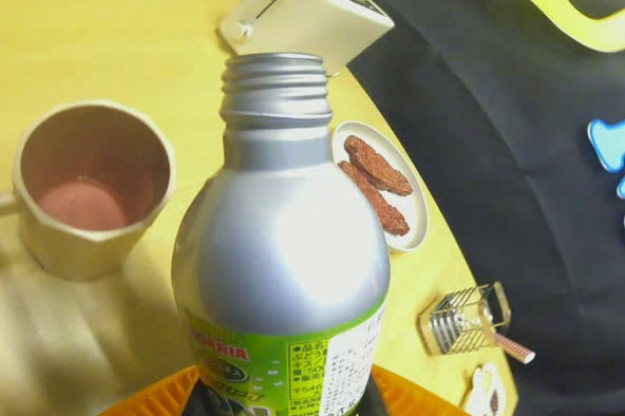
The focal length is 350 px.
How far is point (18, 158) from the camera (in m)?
0.12
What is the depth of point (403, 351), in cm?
37.4
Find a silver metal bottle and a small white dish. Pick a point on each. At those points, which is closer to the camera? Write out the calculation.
Silver metal bottle: at (281, 267), depth: about 7.5 cm
Small white dish: at (412, 207), depth: about 48.3 cm
Depths: 7.5 < 48.3
Closer to the camera: silver metal bottle
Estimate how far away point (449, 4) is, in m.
0.48
